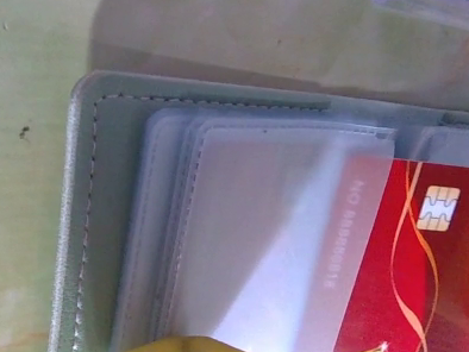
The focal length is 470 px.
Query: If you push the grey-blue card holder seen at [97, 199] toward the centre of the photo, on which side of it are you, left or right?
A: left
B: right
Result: A
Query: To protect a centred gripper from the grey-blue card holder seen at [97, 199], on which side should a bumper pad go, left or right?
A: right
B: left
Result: B
